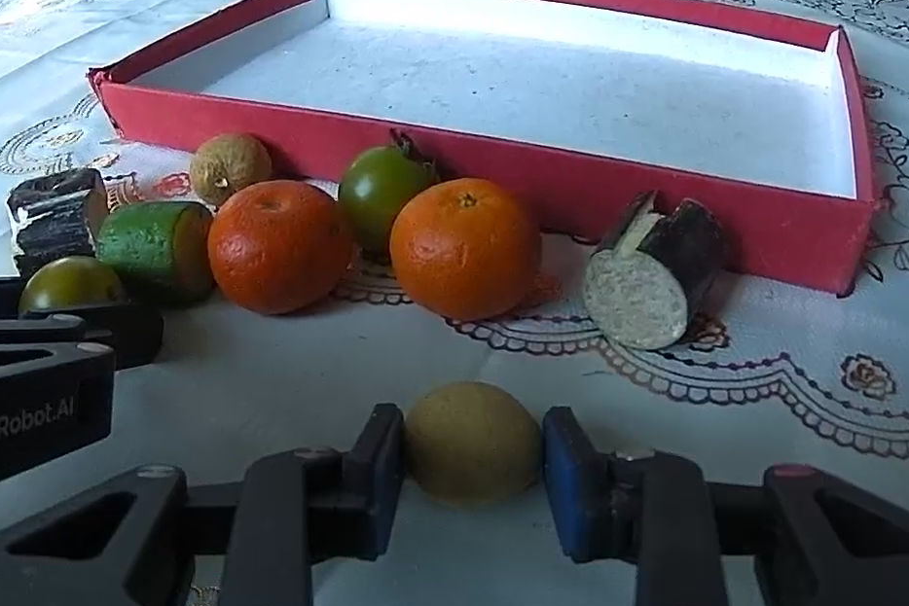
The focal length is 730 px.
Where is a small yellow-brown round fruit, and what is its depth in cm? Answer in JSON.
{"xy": [472, 443], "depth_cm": 13.1}
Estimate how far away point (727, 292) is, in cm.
21.7
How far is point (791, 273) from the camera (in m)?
0.216
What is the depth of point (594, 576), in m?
0.141
